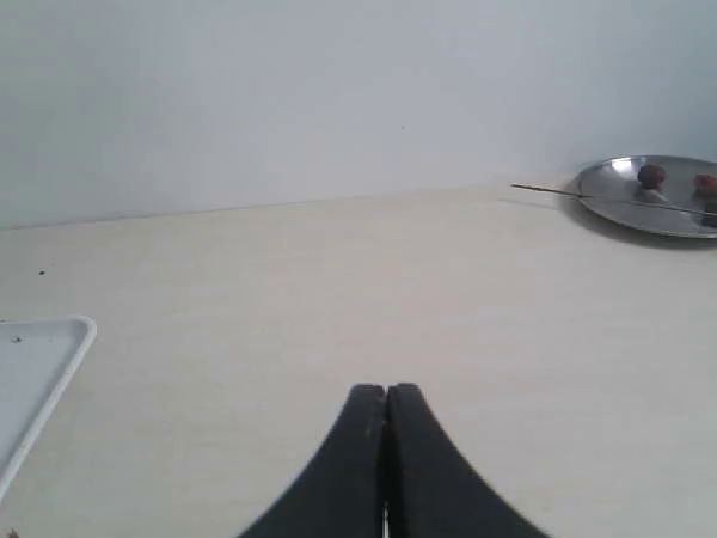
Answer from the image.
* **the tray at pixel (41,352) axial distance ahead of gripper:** 0.320 metres.
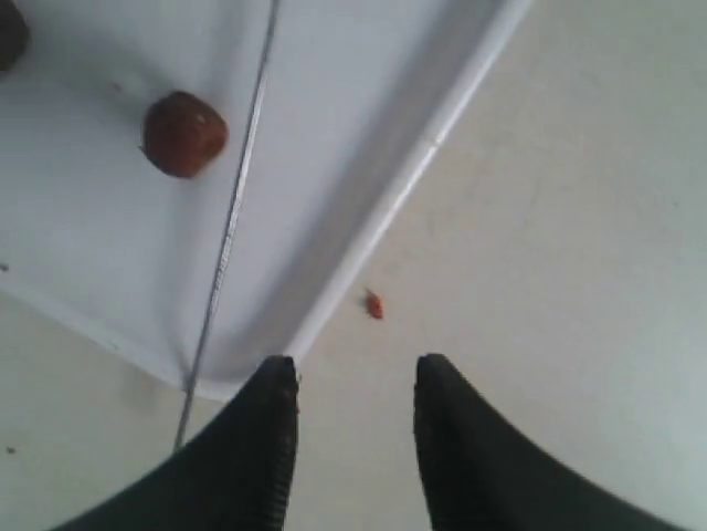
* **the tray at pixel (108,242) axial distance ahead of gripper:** 0.072 metres.
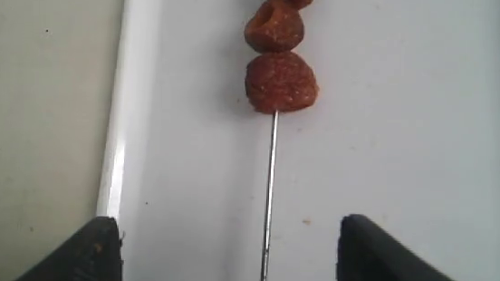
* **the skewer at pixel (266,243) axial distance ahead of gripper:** 0.056 metres.
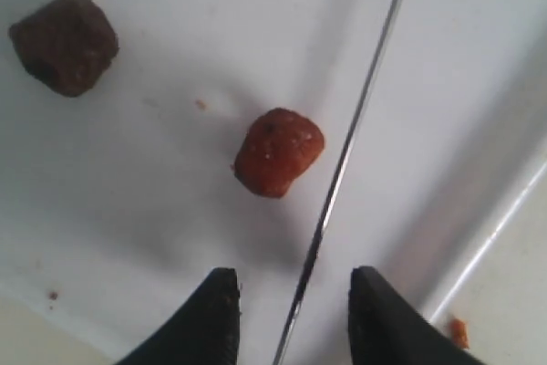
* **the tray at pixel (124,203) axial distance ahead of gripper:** 0.023 metres.
